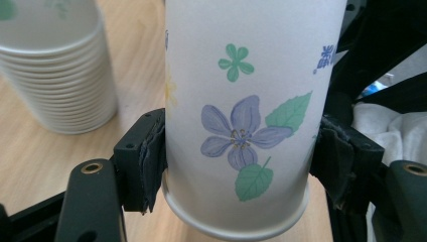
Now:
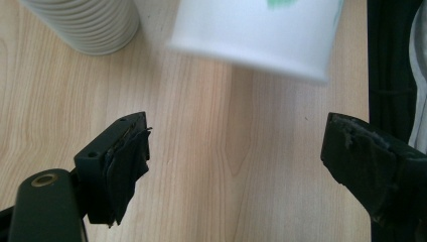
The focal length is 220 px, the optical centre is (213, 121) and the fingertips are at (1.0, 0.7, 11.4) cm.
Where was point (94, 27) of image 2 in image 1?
[70, 108]
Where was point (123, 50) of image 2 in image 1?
[93, 133]
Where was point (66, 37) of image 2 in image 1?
[39, 114]
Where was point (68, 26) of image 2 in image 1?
[45, 104]
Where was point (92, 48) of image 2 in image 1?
[61, 127]
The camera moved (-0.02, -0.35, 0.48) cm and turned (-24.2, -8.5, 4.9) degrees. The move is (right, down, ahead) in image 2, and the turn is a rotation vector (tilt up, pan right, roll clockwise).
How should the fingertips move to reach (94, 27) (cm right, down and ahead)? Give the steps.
Match in image 1: (70, 108)
Lens distortion: small
With the camera's turn undone = (70, 108) rotated by (24.2, 8.5, -4.9) degrees = (96, 24)
Disparity in y = 24 - 27 = -3 px, too small to triangulate
Estimated depth ≈ 16.3 cm
Right of the camera ≈ -9.0 cm
Down from the camera ≈ -7.0 cm
From the fingertips = (right, down, depth) - fingertips = (-9.0, -7.0, 16.3) - (1.0, 0.7, 11.4) = (-10.0, -7.7, 4.9) cm
If I closed now, would that point be between the fingertips? no
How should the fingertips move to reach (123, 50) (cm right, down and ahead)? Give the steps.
Match in image 1: (93, 133)
Lens distortion: small
With the camera's turn undone = (93, 133) rotated by (24.2, 8.5, -4.9) degrees = (125, 48)
Disparity in x = 125 - 123 = 2 px, too small to triangulate
Estimated depth ≈ 20.1 cm
Right of the camera = (x - centre x) × depth / focal length = (123 - 213) × 20.1 / 220 = -8.2 cm
Down from the camera = (y - centre y) × depth / focal length = (50 - 121) × 20.1 / 220 = -6.5 cm
From the fingertips = (right, down, depth) - fingertips = (-8.2, -6.5, 20.1) - (1.0, 0.7, 11.4) = (-9.2, -7.2, 8.7) cm
If I closed now, would that point be between the fingertips? no
